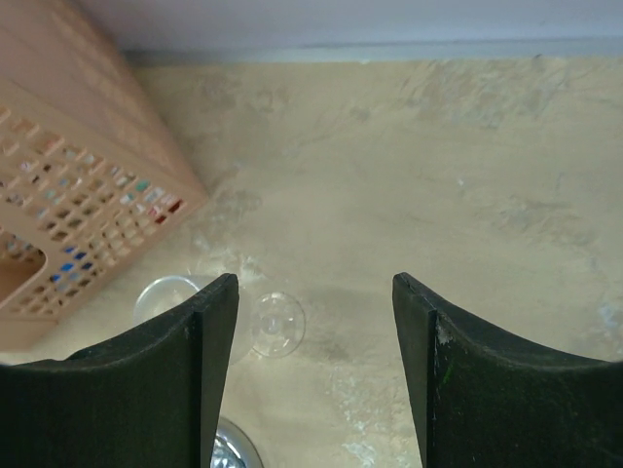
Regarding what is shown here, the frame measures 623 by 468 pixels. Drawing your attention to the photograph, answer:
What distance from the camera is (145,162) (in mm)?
363

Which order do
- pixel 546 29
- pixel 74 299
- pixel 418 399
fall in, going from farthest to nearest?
pixel 74 299 → pixel 546 29 → pixel 418 399

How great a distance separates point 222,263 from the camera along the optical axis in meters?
0.440

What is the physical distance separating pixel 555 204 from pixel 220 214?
1.163ft

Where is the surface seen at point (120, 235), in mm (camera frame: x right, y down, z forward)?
(-219, -4, 421)

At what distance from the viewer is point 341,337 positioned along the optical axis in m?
0.386

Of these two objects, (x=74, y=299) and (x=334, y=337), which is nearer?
(x=334, y=337)

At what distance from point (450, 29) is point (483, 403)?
448mm

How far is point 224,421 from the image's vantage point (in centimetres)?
39.3

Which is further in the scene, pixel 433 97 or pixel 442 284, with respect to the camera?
pixel 433 97

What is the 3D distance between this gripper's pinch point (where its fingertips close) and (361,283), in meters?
0.249

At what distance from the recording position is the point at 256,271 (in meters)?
0.427

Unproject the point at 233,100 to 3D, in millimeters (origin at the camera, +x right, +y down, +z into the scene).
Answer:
(-108, -177, 488)

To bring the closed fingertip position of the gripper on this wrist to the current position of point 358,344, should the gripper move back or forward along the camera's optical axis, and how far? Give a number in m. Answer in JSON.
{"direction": "forward", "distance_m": 0.230}

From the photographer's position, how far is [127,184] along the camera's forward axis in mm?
369

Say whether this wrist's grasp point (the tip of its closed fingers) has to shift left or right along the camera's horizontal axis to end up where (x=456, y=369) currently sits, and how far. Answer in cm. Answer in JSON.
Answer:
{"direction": "right", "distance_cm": 3.1}

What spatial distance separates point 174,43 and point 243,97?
148 mm

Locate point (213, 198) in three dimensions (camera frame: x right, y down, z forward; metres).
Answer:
(-0.126, -0.049, 0.463)

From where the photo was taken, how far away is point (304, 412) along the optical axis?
1.244 feet

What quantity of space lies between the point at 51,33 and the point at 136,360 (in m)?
0.427

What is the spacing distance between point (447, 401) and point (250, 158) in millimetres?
413

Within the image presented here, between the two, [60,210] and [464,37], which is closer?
[60,210]

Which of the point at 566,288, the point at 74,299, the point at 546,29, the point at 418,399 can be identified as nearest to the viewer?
the point at 418,399

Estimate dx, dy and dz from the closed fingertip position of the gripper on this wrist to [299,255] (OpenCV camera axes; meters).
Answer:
(-0.019, 0.002, 0.268)

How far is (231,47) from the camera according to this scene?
50.9cm

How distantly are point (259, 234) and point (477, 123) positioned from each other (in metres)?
0.263

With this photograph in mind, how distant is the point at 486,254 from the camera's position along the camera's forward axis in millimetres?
365
